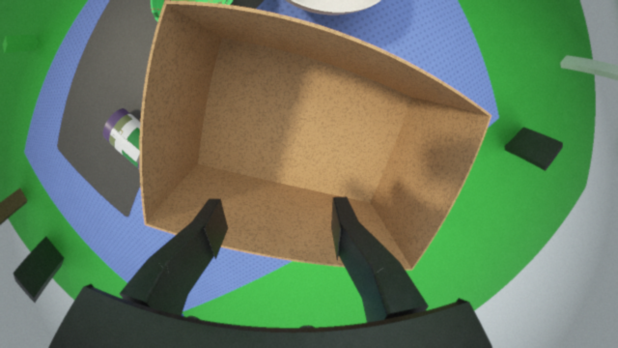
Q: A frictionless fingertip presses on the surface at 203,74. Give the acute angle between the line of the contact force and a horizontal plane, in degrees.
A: 0
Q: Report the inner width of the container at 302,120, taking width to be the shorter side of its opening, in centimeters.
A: 17.3
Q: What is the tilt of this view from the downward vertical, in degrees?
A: 24
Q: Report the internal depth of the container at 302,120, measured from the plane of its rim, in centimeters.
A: 14.5
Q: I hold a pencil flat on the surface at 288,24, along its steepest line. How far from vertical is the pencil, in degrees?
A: 1
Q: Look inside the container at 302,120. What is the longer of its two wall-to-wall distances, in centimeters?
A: 26.7
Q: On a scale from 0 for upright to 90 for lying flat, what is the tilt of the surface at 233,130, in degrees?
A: 90
